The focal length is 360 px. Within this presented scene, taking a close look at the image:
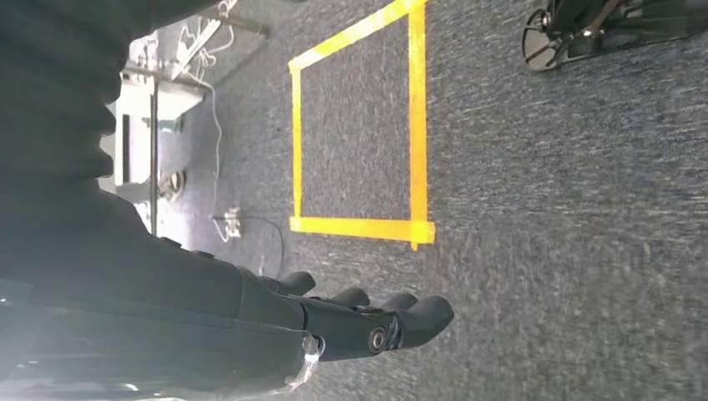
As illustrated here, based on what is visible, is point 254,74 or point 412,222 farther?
point 254,74

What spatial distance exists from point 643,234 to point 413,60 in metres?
0.352

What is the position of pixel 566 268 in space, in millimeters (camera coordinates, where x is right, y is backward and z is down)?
(228, -380, 67)

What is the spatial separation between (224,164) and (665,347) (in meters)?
0.997

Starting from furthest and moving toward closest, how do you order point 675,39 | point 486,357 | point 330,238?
1. point 330,238
2. point 486,357
3. point 675,39

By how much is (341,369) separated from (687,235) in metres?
0.552

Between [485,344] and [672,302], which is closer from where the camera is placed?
[672,302]

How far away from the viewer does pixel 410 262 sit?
539 millimetres

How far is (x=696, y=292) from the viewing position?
306 mm

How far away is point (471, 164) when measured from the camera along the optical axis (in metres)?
0.459

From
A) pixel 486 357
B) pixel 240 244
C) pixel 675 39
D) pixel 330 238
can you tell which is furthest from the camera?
pixel 240 244

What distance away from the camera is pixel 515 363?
1.387 feet

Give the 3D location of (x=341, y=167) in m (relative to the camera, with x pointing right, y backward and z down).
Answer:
(-0.019, -0.651, -0.069)

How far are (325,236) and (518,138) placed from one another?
39.6cm

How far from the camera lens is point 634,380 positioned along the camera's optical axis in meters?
0.339

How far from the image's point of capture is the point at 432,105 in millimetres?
499

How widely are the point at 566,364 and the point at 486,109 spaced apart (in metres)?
0.302

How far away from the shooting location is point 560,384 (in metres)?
0.386

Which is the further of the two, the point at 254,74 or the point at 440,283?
the point at 254,74

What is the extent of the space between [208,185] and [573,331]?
1037 mm

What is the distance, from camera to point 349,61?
624mm

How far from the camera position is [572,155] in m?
0.372

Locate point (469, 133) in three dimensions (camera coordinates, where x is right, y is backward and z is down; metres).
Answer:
(0.150, -0.460, -0.093)
